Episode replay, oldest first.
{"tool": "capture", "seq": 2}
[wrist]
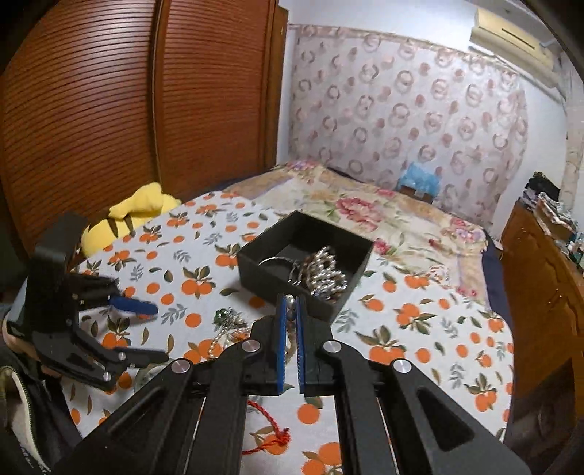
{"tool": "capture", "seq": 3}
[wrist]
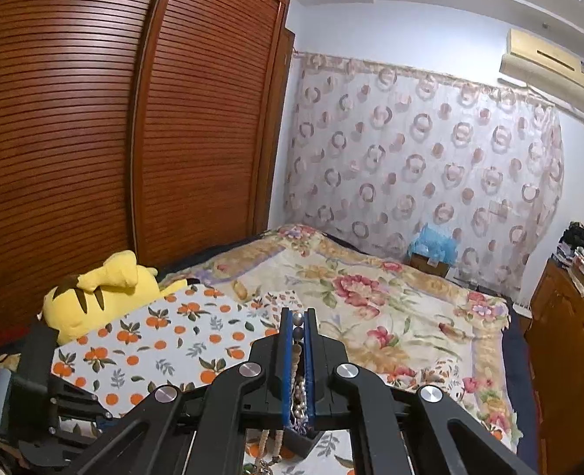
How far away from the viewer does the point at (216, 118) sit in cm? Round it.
106 centimetres
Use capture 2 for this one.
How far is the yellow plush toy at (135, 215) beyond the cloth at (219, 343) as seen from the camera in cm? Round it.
37 centimetres
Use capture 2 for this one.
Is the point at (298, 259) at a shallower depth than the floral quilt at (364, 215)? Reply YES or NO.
YES
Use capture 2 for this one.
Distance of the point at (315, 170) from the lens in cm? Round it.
141 centimetres
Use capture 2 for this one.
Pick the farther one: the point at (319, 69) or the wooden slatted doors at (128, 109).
the point at (319, 69)
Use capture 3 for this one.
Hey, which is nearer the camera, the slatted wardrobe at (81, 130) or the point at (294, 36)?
the slatted wardrobe at (81, 130)
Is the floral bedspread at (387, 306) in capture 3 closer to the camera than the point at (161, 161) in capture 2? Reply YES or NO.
NO
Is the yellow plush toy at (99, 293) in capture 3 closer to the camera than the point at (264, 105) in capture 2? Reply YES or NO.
YES
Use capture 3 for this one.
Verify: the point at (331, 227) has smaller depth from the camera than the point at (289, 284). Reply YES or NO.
NO
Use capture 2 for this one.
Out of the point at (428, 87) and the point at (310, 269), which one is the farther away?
the point at (428, 87)
